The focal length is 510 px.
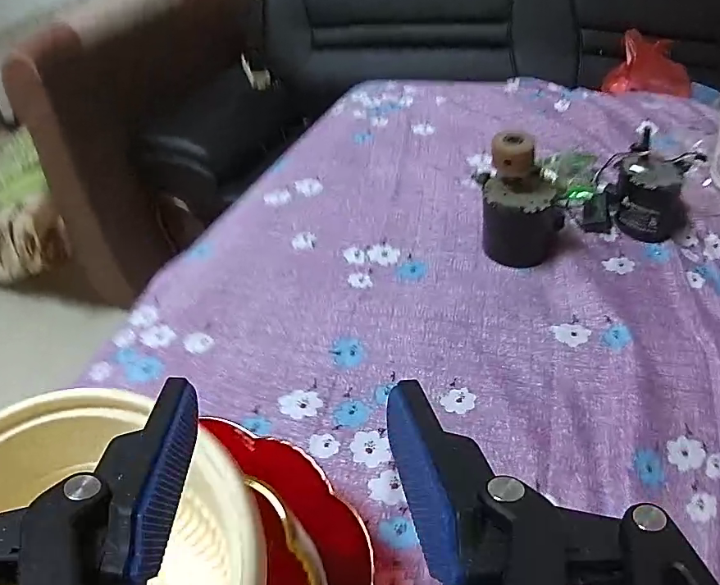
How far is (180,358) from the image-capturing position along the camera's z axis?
34.6cm

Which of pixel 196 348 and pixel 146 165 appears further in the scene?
pixel 146 165

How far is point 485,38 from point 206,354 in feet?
4.215

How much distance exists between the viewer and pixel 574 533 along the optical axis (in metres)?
0.074

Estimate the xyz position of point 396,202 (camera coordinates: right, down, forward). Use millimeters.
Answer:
(35, -83, 465)

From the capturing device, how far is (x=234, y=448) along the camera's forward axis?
0.240 metres

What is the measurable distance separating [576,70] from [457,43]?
352 millimetres

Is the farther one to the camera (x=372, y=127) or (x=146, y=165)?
(x=146, y=165)

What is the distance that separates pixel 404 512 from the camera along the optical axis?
256 millimetres

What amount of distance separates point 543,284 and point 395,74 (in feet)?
3.840

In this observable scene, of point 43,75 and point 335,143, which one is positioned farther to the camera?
point 43,75

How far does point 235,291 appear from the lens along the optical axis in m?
0.395

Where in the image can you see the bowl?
(199,578)

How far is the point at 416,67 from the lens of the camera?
1334 mm

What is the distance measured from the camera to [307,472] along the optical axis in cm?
22.9

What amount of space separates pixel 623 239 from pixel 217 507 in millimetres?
380

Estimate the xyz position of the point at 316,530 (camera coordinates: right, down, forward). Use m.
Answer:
(-0.017, 0.106, 0.206)

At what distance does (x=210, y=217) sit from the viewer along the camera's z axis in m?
1.330
